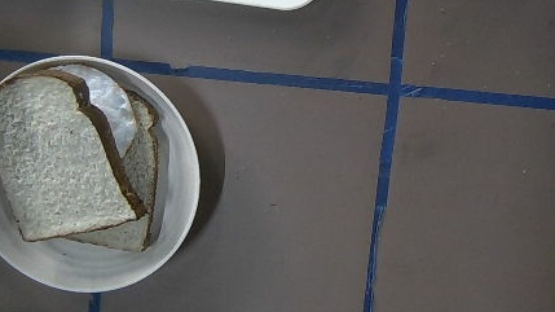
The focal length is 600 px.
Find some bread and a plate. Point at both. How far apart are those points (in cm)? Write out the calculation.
Bread: pixel (66, 184), depth ≈ 48.6 cm
Plate: pixel (64, 264), depth ≈ 52.6 cm
Gap across the image ≈ 7.6 cm
Depth gap = 52.6 - 48.6 = 4.0 cm
Total distance = √(gap across the image² + depth gap²) = √(7.6² + 4.0²) = 8.6 cm
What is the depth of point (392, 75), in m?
0.506
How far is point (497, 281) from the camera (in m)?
0.527
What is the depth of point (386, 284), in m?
0.530
